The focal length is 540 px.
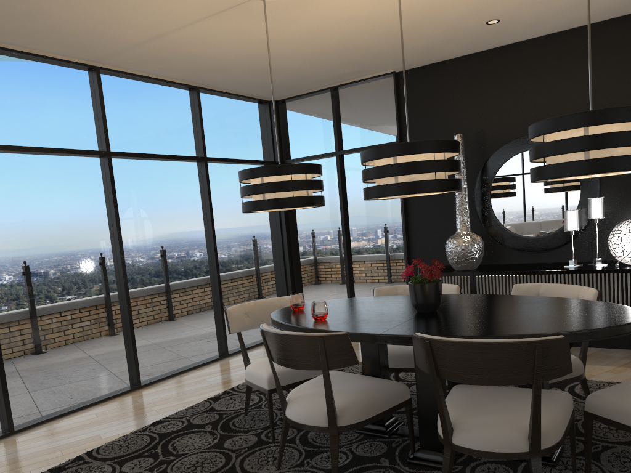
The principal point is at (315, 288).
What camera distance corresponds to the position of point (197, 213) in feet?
17.7

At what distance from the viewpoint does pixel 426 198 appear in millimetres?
5494

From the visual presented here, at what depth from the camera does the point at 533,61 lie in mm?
4756

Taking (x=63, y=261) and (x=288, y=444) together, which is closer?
(x=288, y=444)

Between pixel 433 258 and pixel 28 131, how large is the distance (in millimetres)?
3763

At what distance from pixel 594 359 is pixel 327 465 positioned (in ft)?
8.99

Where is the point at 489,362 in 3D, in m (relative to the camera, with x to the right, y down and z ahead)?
(0.69, 0.29, 2.15)

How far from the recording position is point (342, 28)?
160 inches

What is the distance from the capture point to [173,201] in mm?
5151

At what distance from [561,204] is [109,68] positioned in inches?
159

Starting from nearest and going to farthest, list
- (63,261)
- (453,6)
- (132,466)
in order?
(132,466)
(453,6)
(63,261)

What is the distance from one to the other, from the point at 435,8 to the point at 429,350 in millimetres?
2749

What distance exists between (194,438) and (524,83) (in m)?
4.05

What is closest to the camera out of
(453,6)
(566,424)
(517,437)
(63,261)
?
(517,437)

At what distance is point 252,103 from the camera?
239 inches

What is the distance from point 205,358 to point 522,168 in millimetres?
3525

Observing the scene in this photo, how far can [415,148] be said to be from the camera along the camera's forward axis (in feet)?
8.93

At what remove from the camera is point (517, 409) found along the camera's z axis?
2373mm

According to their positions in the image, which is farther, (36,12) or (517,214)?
(517,214)

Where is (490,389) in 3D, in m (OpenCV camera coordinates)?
(0.85, 0.49, 2.63)

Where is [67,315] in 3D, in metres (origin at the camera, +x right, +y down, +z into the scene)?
(-1.95, 0.21, 4.29)

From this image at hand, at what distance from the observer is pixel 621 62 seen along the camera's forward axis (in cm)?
440

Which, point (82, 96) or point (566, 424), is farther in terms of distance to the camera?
point (82, 96)
